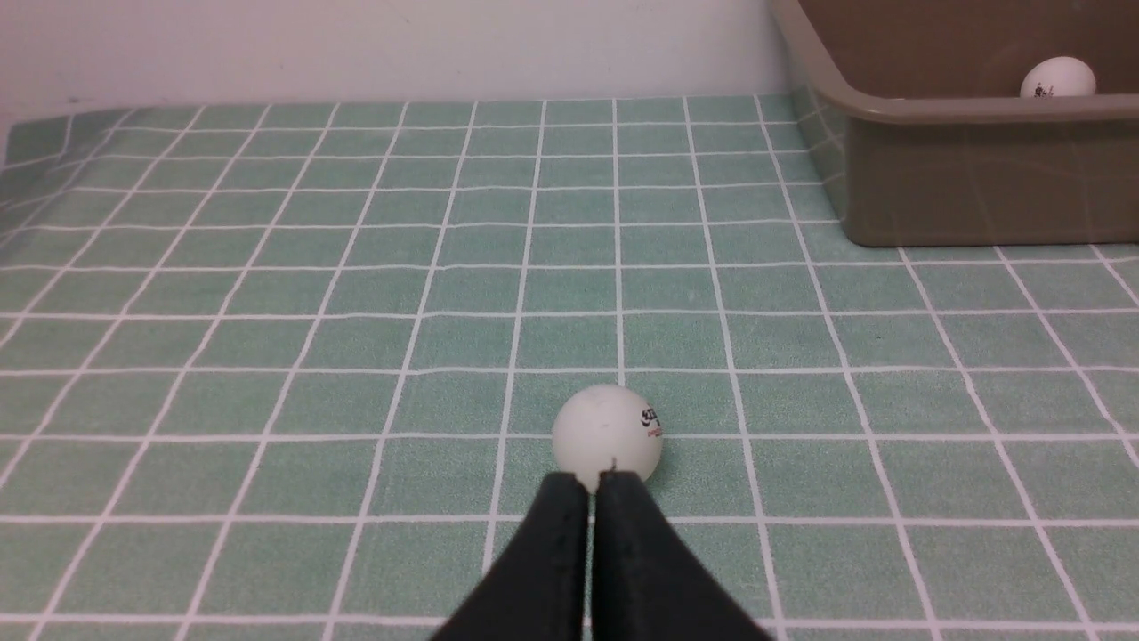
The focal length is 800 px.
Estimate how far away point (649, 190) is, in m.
0.443
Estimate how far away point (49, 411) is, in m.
0.322
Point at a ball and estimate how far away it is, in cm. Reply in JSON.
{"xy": [607, 424], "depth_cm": 26.9}
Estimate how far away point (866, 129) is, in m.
0.341
